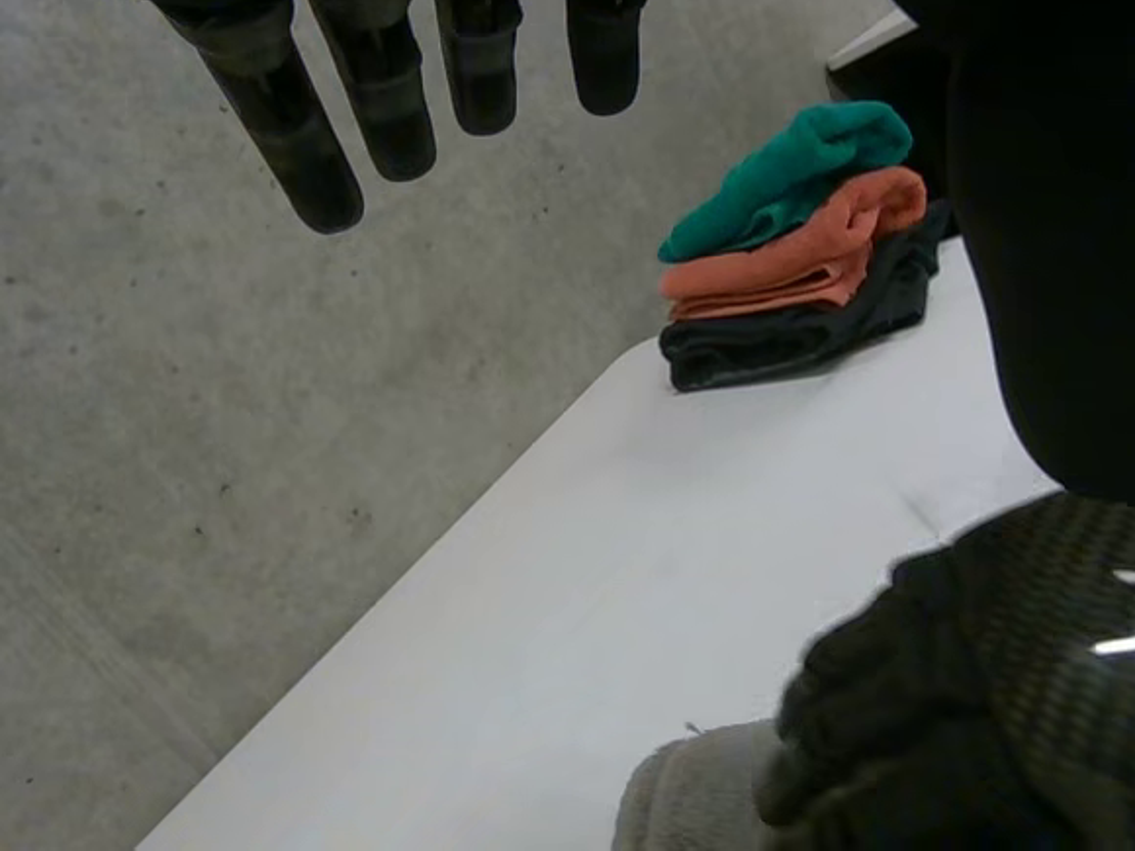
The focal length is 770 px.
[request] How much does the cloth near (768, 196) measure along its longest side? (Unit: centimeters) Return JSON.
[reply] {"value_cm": 24.0}
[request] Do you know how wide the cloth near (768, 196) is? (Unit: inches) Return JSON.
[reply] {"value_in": 2.8}
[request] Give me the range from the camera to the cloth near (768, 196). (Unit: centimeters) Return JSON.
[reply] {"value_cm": 65.7}
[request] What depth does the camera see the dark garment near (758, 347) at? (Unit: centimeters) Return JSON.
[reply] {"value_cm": 65.9}
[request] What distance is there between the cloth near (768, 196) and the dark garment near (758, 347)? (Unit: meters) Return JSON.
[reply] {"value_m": 0.129}
